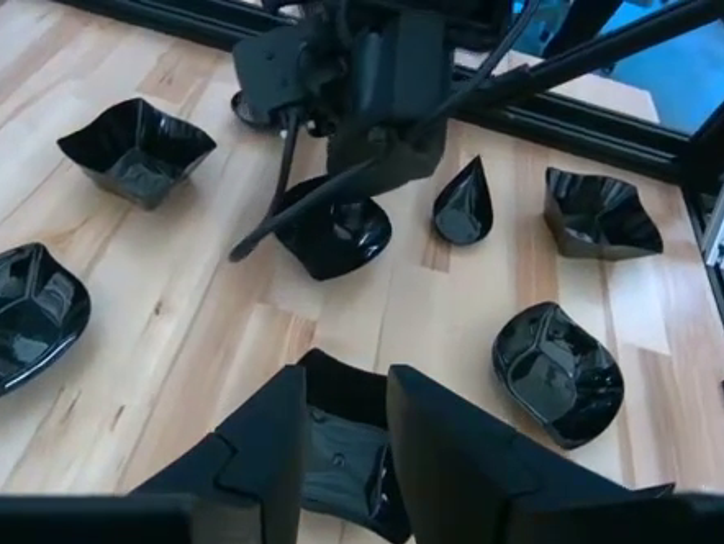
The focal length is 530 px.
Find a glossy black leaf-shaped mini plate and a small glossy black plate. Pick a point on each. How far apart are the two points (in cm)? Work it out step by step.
Glossy black leaf-shaped mini plate: at (0, 321), depth: about 29.6 cm
Small glossy black plate: at (557, 374), depth: about 34.1 cm
Difference across the image: about 33.6 cm
Depth difference = 34.1 - 29.6 = 4.5 cm
Straight-line distance = sqrt(difference across the image^2 + depth difference^2) = sqrt(33.6^2 + 4.5^2) = 33.9 cm
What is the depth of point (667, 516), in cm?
3.6
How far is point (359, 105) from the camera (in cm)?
26.2
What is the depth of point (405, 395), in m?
0.09
